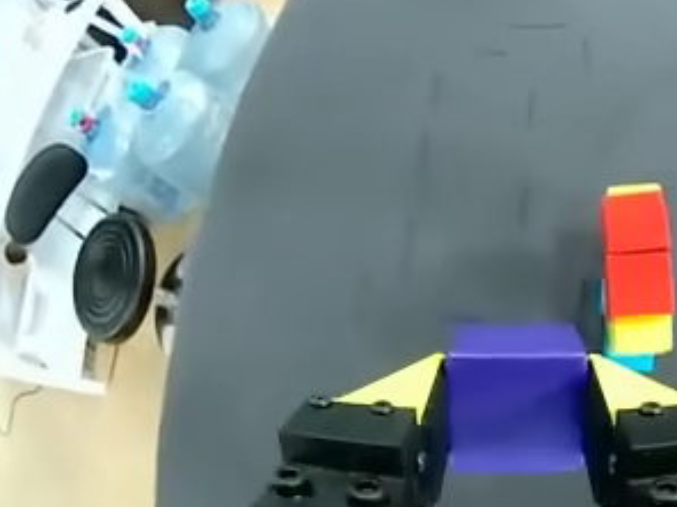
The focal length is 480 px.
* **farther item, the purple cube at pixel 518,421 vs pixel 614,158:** pixel 614,158
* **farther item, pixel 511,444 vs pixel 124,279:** pixel 124,279
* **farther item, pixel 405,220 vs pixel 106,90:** pixel 106,90
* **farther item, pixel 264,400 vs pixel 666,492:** pixel 264,400
